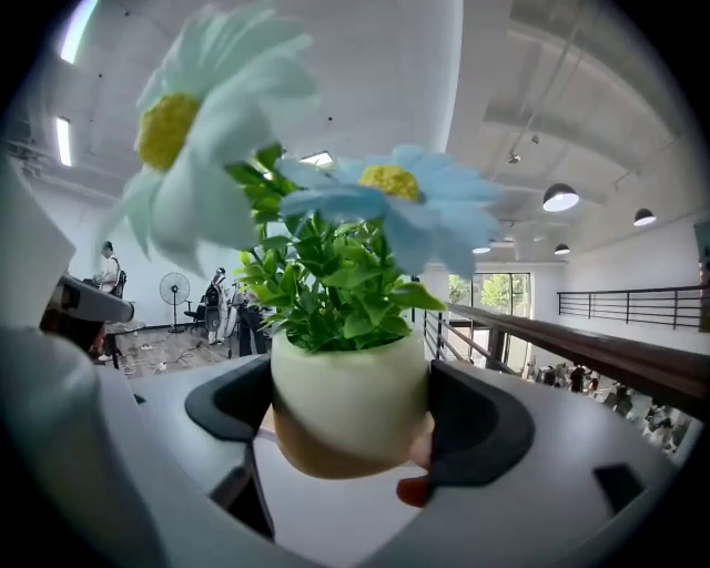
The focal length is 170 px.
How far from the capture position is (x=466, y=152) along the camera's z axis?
963 millimetres

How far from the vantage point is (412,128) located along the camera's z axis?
6.613 feet

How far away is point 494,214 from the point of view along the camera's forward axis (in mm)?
3727

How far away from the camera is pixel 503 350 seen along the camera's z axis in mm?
596

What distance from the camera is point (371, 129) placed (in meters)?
2.13

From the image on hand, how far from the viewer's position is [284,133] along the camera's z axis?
2208 millimetres

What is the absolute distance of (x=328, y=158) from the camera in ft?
6.39

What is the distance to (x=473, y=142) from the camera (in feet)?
2.77

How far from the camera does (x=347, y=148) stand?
8.249ft
